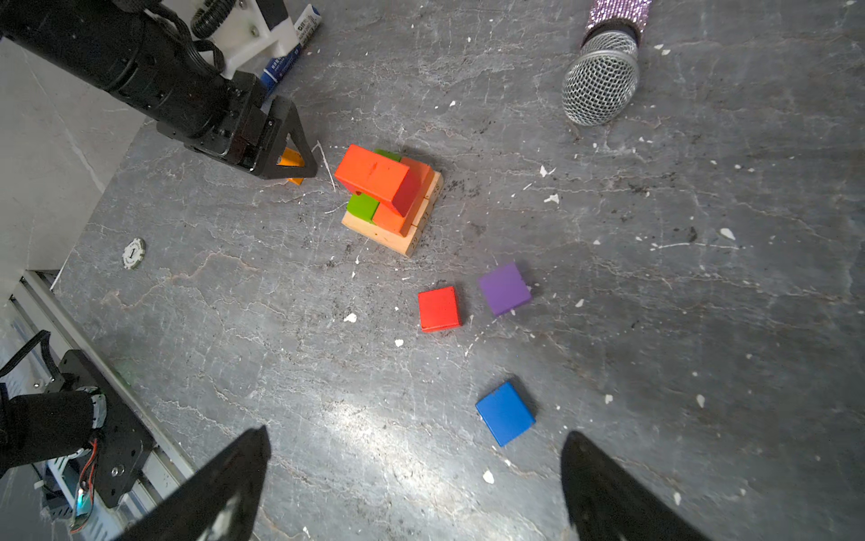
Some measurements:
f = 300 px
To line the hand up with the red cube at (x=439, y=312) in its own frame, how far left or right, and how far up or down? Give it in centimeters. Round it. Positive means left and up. [-2, -5]
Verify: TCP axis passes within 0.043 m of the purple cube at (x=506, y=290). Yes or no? no
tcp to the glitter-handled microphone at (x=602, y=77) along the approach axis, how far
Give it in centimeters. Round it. 18
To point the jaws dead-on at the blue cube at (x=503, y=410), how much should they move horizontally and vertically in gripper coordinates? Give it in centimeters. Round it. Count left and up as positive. [-6, -9]
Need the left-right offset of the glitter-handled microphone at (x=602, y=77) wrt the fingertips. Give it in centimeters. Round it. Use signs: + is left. -13
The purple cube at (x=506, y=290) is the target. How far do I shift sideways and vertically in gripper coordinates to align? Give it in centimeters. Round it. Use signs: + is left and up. [-7, -3]
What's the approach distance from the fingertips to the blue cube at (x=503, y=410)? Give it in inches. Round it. 3
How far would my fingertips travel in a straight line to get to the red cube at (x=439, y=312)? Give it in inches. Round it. 6
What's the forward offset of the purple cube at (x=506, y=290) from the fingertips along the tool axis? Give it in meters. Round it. 0.13
